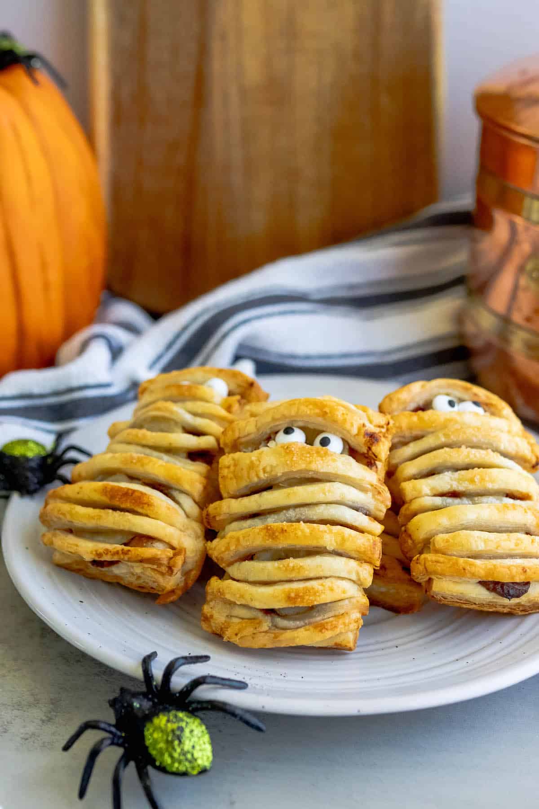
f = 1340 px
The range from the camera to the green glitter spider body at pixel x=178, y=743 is 413 mm.
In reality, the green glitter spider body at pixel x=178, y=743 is 20 mm wide.
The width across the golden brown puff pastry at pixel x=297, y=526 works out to 60 mm.
